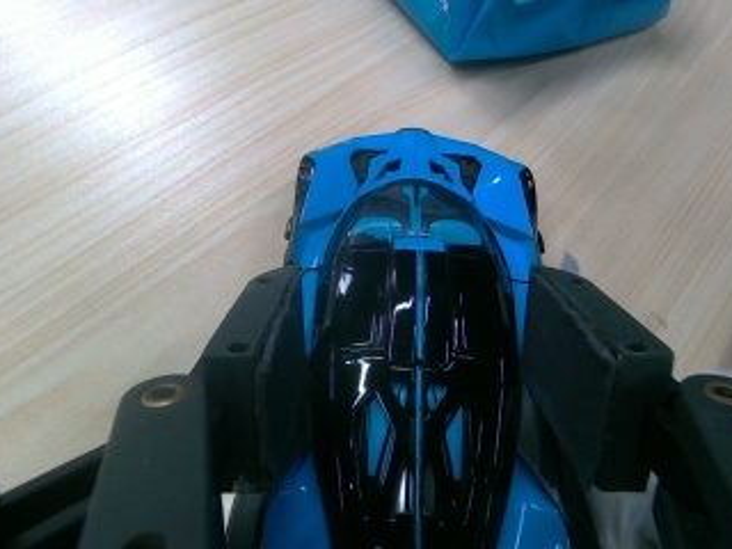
> which of point [74, 122] and point [305, 287] does the camera see from farther away
My answer is point [74, 122].
> which of point [495, 280] and point [524, 131] does the camera see from farther away
My answer is point [524, 131].
> which of point [545, 474] and point [671, 460] does the camera see from farther away
My answer is point [545, 474].
